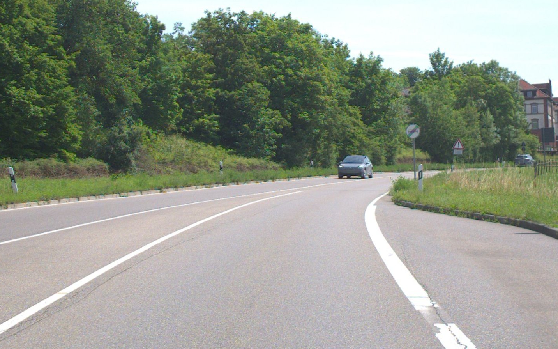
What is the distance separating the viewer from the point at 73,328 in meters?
11.8

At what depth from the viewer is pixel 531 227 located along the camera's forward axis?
27.8m

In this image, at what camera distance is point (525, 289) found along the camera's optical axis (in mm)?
15302

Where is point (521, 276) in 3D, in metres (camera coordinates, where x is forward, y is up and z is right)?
(17.01, -1.28, 3.09)

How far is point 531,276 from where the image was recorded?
1699 cm

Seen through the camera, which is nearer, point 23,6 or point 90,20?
point 23,6

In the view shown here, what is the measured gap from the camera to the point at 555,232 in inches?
1000

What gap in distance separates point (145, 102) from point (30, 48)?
12.5 meters

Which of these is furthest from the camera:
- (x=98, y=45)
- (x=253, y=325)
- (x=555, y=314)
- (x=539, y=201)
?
(x=98, y=45)

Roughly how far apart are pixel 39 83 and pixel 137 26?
10.4 meters

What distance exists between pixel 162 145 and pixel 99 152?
5.33m

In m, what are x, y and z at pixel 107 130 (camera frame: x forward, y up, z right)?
(70.37, 2.28, -9.06)

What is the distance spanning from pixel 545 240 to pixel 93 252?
8.38 metres

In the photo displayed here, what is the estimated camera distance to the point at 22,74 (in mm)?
60852

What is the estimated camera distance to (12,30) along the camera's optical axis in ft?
193

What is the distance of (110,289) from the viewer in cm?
1523

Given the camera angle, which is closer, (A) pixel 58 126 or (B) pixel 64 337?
(B) pixel 64 337

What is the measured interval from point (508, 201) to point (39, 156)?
33.7m

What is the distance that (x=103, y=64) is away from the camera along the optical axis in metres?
69.2

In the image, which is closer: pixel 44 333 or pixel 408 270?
pixel 44 333

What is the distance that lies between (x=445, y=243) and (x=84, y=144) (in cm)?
4394

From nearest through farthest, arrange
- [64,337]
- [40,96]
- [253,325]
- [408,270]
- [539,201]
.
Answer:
[64,337] < [253,325] < [408,270] < [539,201] < [40,96]

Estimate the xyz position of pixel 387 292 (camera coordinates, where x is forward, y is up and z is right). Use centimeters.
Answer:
(1494, -131, 121)
